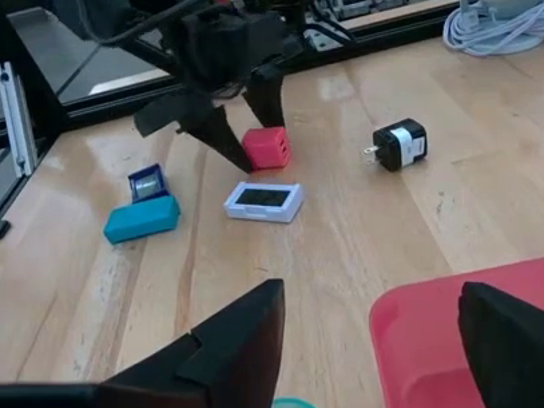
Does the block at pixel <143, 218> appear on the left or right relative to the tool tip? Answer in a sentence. It's left for the block at pixel <143, 218>.
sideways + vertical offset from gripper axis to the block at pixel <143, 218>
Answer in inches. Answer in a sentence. Aligning the claw with the block at pixel <143, 218> in the end effector's frame takes 6.9 inches to the left and 3.0 inches down.
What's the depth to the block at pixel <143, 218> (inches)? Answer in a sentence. The block at pixel <143, 218> sits about 15.1 inches away.
